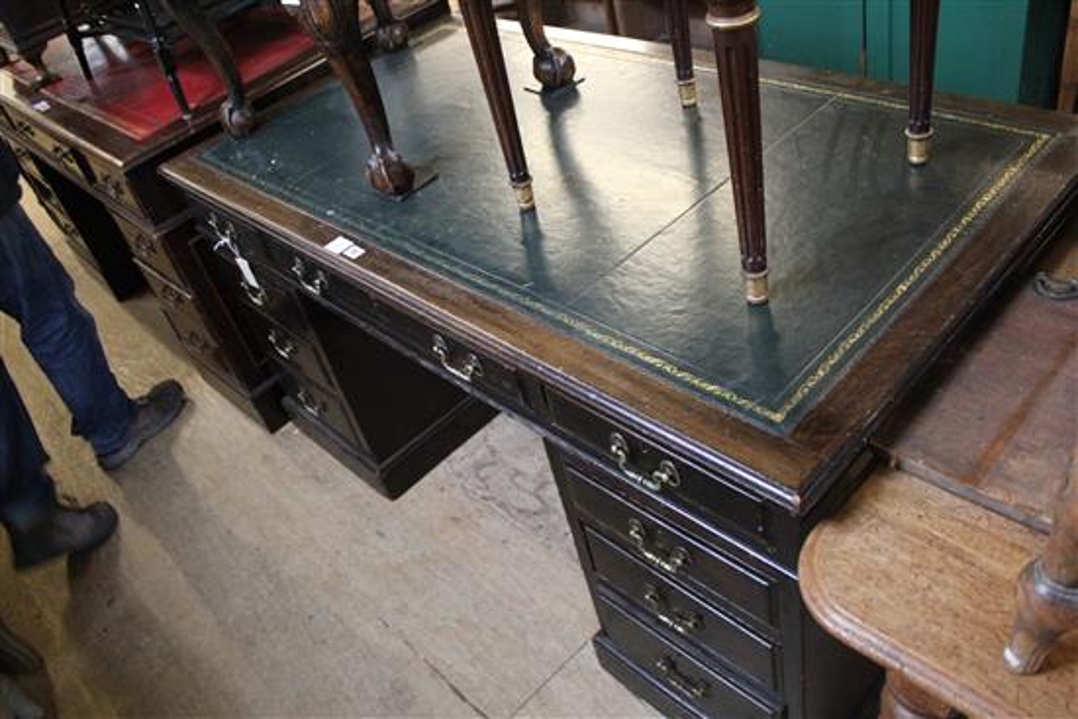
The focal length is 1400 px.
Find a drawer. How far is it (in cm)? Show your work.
Pixel: (663, 471)
Endpoints: (549, 402), (773, 541)
Size in the image = √((773 - 549)² + (541 - 402)²) = 264 px
Actual size ≈ 34.6 cm
Depth = focal length · actual size / size in the image = 1400 · 34.6 / 264 = 183.5 cm
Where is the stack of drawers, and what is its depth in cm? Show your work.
Pixel: (342, 361)
Endpoints: (196, 200), (440, 459)
Size in the image = √((440 - 196)² + (459 - 200)²) = 356 px
Actual size ≈ 73.8 cm
Depth = focal length · actual size / size in the image = 1400 · 73.8 / 356 = 290.2 cm
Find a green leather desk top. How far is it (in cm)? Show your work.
Pixel: (651, 208)
Endpoints: (210, 149), (963, 243)
Size in the image = √((963 - 210)² + (243 - 149)²) = 759 px
Actual size ≈ 112.6 cm
Depth = focal length · actual size / size in the image = 1400 · 112.6 / 759 = 207.7 cm
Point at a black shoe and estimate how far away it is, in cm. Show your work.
Pixel: (61, 533)
Endpoints: (12, 549), (116, 516)
Size in the image = √((116 - 12)² + (549 - 516)²) = 109 px
Actual size ≈ 23.6 cm
Depth = focal length · actual size / size in the image = 1400 · 23.6 / 109 = 303.1 cm
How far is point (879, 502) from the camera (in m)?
1.73
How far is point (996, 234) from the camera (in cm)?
188.1
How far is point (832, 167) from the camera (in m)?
2.09
